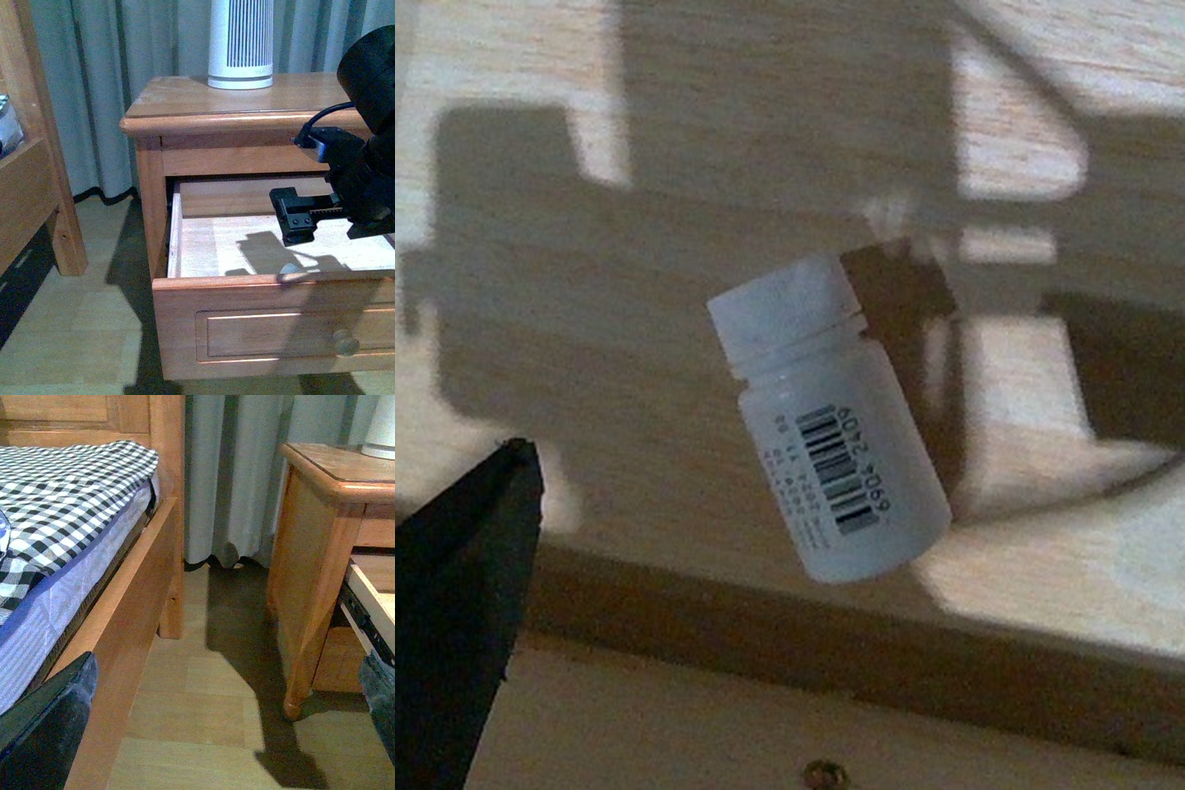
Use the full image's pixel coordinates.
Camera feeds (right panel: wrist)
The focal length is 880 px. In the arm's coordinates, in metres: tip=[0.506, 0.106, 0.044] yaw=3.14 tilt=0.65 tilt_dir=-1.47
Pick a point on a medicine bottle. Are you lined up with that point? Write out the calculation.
Medicine bottle: pixel (827, 423)
Going straight down, the gripper lands at: (890, 446)
Gap right in the picture: about -0.010 m
Gap up in the picture: about 0.004 m
Picture right, in the arm's axes = (cos(yaw), sin(yaw)) = (cos(3.14), sin(3.14)) = (-1.000, 0.002)
Picture up, in the arm's axes = (-sin(yaw), cos(yaw)) = (-0.002, -1.000)
Move = gap right * picture right + gap up * picture up = -0.010 * (-1.000, 0.002) + 0.004 * (-0.002, -1.000) = (0.010, -0.004) m
New position = tip + move = (0.506, 0.106) + (0.010, -0.004) = (0.516, 0.102) m
Length of the move = sqrt(0.010^2 + (-0.004)^2) = 0.011 m
Lined up (within 0.02 m)? 0.011 < 0.02, so yes
